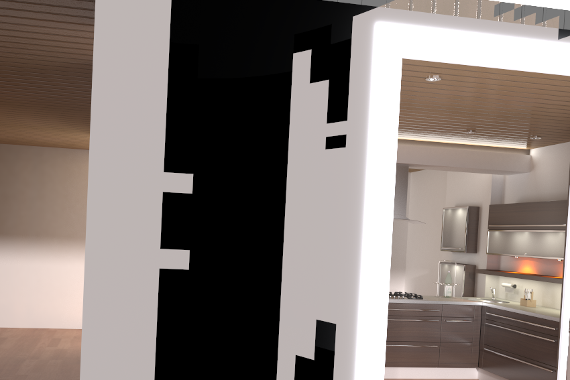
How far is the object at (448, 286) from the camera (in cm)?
713.6
